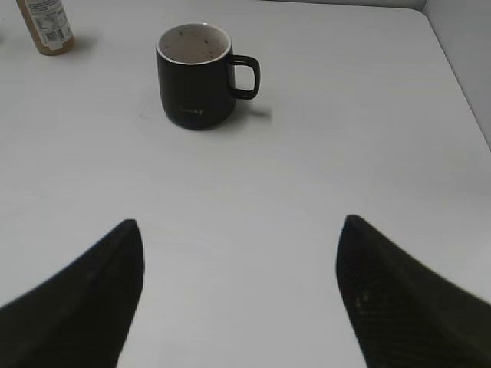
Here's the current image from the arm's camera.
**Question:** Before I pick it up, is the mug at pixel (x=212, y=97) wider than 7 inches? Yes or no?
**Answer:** no

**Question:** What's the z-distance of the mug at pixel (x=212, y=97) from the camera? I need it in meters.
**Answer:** Somewhere near 0.407 meters.

